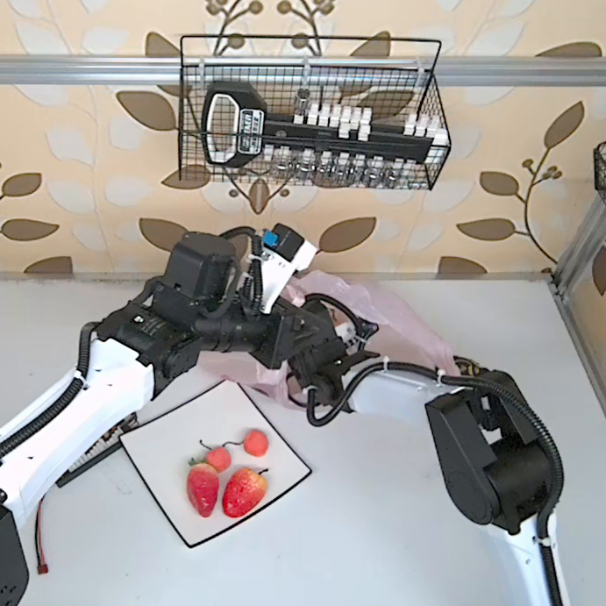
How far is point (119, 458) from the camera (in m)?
0.992
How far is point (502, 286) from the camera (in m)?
1.209
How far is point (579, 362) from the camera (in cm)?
110.6
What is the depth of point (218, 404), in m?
1.038
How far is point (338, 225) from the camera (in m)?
1.175
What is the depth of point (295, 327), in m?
0.678
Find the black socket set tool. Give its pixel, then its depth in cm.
(238, 127), 85.9 cm
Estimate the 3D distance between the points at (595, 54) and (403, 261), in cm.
44.5
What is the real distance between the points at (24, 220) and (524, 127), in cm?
86.3
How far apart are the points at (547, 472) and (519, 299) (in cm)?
66.3
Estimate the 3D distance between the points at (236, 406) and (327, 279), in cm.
25.4
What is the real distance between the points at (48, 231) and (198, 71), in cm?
43.3
